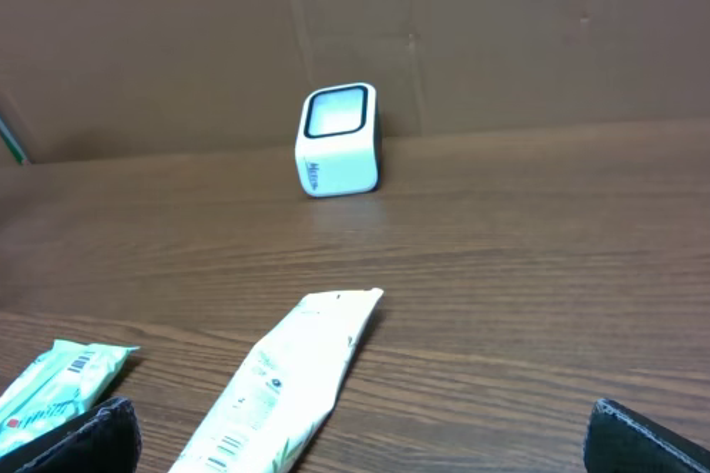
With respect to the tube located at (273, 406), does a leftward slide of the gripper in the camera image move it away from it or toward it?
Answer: toward it
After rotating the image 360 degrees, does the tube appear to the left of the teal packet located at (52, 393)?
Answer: no
